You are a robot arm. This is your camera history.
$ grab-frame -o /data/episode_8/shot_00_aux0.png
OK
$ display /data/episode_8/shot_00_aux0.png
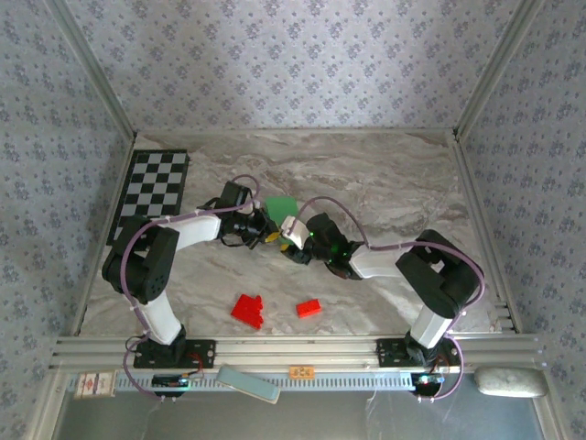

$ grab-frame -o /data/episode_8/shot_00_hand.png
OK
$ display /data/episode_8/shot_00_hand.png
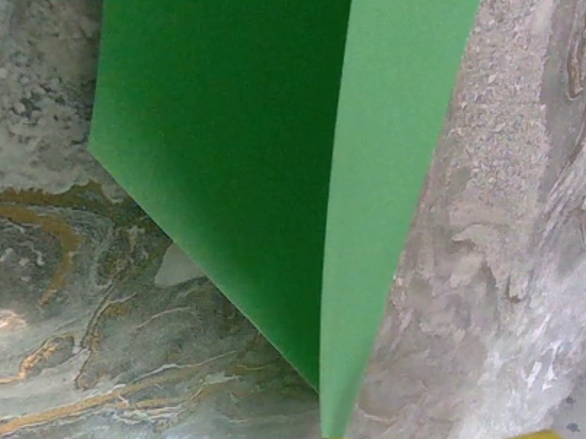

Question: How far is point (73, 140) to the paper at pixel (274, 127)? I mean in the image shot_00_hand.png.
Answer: Approx. 3.3 centimeters.

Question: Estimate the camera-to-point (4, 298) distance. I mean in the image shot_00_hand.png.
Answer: Approx. 8.6 centimeters.

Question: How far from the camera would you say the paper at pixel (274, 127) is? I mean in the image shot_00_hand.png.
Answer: Approx. 6.9 centimeters.

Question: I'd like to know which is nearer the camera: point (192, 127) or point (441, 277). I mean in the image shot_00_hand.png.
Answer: Point (192, 127).

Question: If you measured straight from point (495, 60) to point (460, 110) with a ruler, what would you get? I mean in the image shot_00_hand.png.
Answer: Approx. 1.8 centimeters.

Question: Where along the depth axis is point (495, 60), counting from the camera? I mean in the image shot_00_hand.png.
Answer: Approx. 16.2 centimeters.

